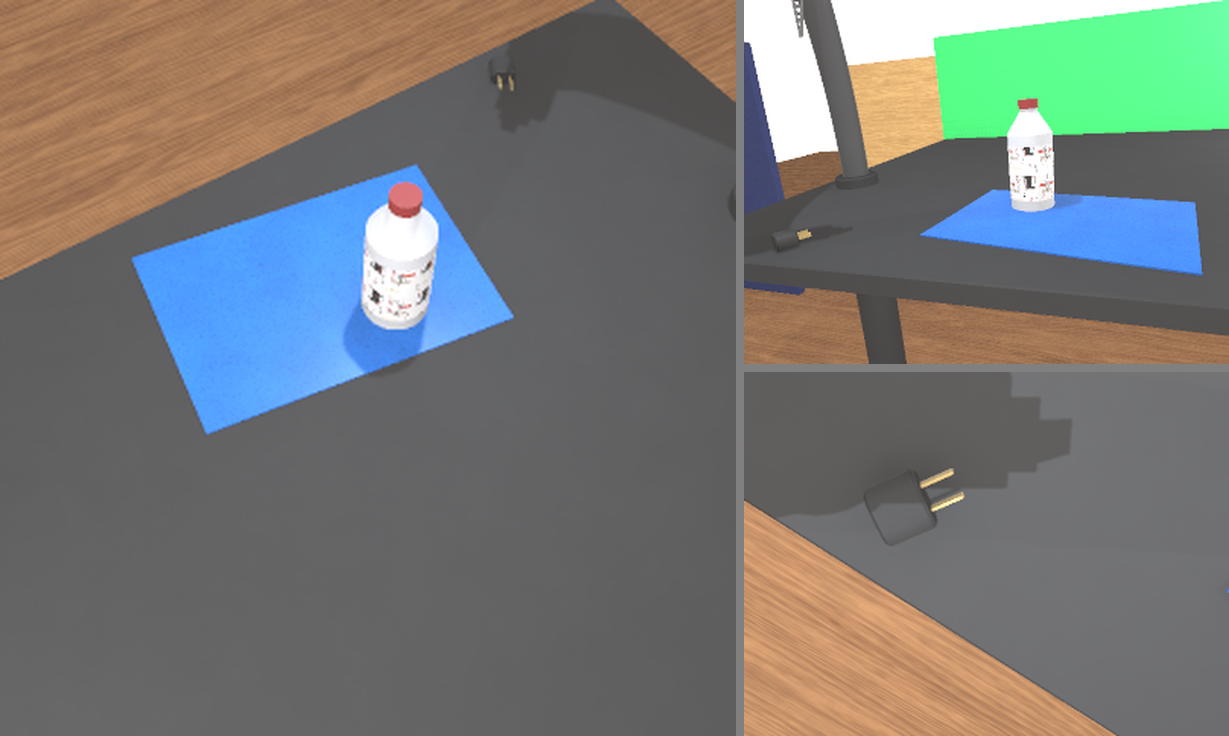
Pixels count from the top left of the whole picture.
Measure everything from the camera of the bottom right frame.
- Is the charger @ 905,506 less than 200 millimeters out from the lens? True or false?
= false
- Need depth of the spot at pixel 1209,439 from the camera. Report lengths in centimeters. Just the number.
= 38.1
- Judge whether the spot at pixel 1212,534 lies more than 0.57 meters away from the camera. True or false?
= false
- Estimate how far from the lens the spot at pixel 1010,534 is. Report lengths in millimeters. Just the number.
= 392
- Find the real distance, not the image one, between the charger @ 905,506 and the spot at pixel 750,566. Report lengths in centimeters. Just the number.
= 77.1
